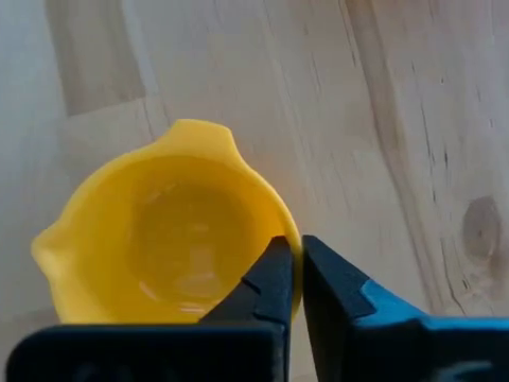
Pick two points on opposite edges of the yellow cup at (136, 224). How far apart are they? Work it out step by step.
Physical span ~ 7.1 cm
Edges: (40, 233), (288, 212)
Span in pixels = sqrt((288 - 40)**2 + (233 - 212)**2) = 249 px
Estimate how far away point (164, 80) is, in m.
0.131
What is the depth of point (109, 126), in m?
0.131
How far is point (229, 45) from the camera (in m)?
0.131
